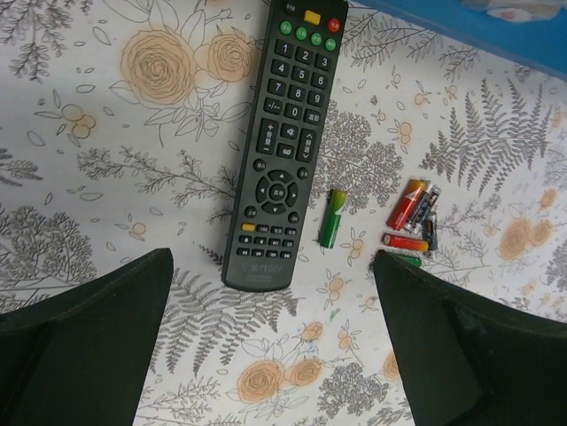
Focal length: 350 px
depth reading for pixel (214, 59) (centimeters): 19.9
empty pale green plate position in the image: Not in frame
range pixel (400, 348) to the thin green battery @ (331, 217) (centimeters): 13.8
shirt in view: False
